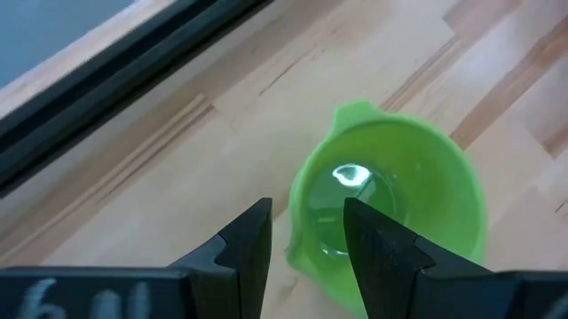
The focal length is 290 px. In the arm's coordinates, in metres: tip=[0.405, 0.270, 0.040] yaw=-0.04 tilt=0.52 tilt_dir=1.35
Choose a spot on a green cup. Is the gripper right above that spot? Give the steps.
Green cup: at (385, 160)
Where the gripper would land: (312, 212)
Error right in the picture ≈ 0.044 m
Error up in the picture ≈ 0.026 m
Picture right, in the arm's axes = (cos(yaw), sin(yaw)) = (cos(-0.04), sin(-0.04)) = (0.999, -0.040)
Picture up, in the arm's axes = (-sin(yaw), cos(yaw)) = (0.040, 0.999)
Move = error right × picture right + error up × picture up = 0.044 × (0.999, -0.040) + 0.026 × (0.040, 0.999) = (0.045, 0.024) m
Target = tip + move = (0.405, 0.270) + (0.045, 0.024) = (0.450, 0.294) m
Length of the move = √(0.045² + 0.024²) = 0.051 m
Lined up (within 0.02 m)? 0.051 ≥ 0.02, so no
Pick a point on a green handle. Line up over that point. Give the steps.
Green handle: at (358, 113)
Where the gripper would land: (312, 212)
Error right in the picture ≈ 0.018 m
Error up in the picture ≈ 0.039 m
Picture right, in the arm's axes = (cos(yaw), sin(yaw)) = (cos(-0.04), sin(-0.04)) = (0.999, -0.040)
Picture up, in the arm's axes = (-sin(yaw), cos(yaw)) = (0.040, 0.999)
Move = error right × picture right + error up × picture up = 0.018 × (0.999, -0.040) + 0.039 × (0.040, 0.999) = (0.020, 0.038) m
Target = tip + move = (0.405, 0.270) + (0.020, 0.038) = (0.425, 0.308) m
Length of the move = √(0.020² + 0.038²) = 0.043 m
Lined up before moving (within 0.02 m)? 0.043 ≥ 0.02, so no
